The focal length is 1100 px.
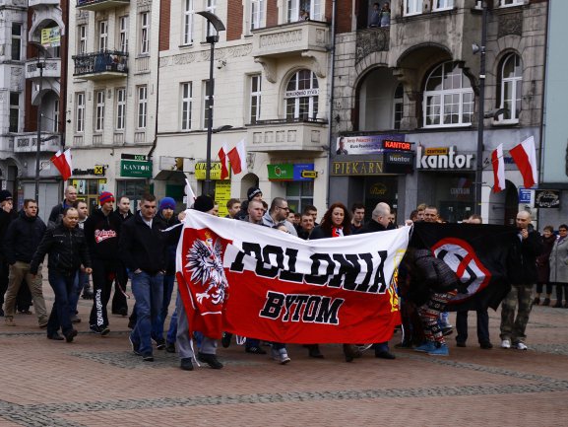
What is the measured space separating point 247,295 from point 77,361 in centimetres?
222

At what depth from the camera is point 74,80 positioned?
2180 inches

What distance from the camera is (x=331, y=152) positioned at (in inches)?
1617

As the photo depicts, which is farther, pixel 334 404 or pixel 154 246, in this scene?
pixel 154 246

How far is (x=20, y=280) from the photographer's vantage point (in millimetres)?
16725

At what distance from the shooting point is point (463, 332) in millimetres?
16466

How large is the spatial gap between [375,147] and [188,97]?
12167 millimetres

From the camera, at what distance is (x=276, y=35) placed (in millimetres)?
42155

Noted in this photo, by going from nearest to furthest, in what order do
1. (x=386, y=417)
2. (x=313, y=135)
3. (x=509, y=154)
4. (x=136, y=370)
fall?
(x=386, y=417)
(x=136, y=370)
(x=509, y=154)
(x=313, y=135)

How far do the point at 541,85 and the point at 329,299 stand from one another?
2152cm

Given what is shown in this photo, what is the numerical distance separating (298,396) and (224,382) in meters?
1.12

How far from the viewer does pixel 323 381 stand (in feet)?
40.3

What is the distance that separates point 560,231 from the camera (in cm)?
2690

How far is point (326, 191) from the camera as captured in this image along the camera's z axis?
41081 mm

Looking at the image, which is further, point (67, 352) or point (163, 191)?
point (163, 191)

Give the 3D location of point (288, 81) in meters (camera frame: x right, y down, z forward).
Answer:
(0.19, -5.16, 43.22)

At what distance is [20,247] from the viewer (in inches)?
654

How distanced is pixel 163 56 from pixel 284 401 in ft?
132

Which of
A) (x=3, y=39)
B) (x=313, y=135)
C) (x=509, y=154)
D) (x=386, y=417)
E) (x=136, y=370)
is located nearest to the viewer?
(x=386, y=417)

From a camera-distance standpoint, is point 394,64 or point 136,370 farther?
point 394,64

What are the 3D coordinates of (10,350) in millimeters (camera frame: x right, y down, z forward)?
(-3384, 1692, 13630)

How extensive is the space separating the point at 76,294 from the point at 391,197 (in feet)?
80.1

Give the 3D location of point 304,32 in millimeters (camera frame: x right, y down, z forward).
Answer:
(766, -6716, 40979)
